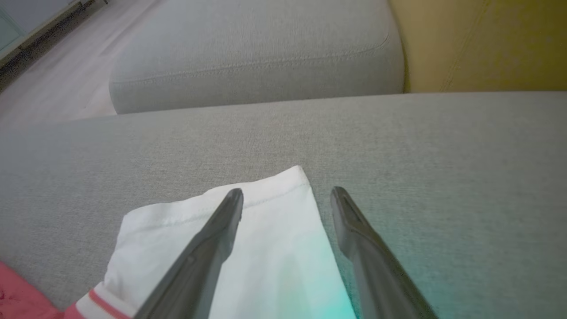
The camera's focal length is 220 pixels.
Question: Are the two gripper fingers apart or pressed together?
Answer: The two fingers are apart, with a gap between them.

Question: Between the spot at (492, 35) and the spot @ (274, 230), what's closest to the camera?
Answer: the spot @ (274, 230)

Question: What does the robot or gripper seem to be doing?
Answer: It seems to be reaching toward a piece of white fabric, perhaps to pick it up or arrange it.

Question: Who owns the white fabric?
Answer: The photo doesn't show who owns it, so I can't tell.

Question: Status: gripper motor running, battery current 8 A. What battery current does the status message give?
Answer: 8 A

